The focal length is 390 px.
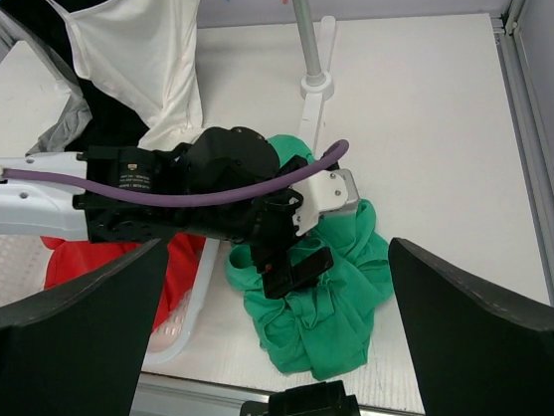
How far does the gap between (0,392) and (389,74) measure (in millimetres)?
729

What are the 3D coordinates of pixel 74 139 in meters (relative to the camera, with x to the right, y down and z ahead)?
(-0.360, -0.121, 0.685)

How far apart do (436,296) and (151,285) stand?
0.297 ft

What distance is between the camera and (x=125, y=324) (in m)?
0.112

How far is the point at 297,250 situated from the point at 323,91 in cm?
34.7

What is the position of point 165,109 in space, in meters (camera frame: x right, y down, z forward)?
(-0.187, -0.165, 0.649)

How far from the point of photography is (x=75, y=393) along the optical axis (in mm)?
86

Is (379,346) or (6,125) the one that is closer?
(379,346)

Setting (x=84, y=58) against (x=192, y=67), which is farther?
(x=192, y=67)

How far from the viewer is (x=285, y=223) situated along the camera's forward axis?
1.346ft

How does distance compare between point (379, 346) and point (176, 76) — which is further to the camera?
point (176, 76)

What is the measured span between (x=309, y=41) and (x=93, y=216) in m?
0.444

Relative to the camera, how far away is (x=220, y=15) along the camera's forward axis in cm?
85.6

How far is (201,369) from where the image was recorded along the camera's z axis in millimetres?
482

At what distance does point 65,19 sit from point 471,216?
2.012 ft

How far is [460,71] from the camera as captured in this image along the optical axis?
669 mm

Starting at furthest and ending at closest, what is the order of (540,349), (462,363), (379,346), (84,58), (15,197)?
(84,58) → (379,346) → (15,197) → (462,363) → (540,349)

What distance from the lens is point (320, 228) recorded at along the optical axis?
488 millimetres

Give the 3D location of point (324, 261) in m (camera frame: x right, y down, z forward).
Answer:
(0.048, 0.054, 0.393)

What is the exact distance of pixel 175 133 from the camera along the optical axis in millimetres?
659

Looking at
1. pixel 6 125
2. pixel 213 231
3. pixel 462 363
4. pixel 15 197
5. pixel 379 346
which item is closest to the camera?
pixel 462 363

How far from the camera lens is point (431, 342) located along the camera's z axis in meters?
0.110

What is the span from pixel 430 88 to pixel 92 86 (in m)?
0.562
